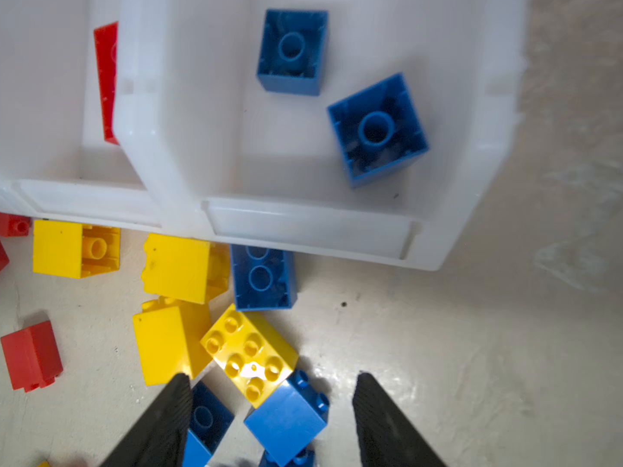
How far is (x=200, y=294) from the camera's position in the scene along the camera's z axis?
153 millimetres

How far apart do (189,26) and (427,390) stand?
20.4cm

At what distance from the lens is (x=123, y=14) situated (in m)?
0.101

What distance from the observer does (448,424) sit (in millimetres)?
170

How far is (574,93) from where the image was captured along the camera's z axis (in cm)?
15.7

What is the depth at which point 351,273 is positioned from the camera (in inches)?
6.84

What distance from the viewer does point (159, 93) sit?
0.101 m

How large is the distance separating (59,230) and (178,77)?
0.425 ft

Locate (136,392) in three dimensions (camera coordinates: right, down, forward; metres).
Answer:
(-0.125, 0.106, 0.194)

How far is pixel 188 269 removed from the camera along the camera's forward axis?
6.02 inches

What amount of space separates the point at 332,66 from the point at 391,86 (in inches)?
1.92

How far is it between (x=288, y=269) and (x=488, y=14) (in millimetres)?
119

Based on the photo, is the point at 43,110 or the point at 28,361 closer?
the point at 43,110

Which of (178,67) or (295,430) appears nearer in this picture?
(178,67)

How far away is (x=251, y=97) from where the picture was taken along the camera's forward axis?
171 millimetres

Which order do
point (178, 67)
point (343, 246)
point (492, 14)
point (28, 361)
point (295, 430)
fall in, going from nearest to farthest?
1. point (492, 14)
2. point (178, 67)
3. point (343, 246)
4. point (295, 430)
5. point (28, 361)

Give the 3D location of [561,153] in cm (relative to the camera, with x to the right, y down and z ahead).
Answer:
(11.9, -3.6, 15.9)

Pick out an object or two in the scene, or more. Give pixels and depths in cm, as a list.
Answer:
- blue brick (286, 419): 16.4 cm
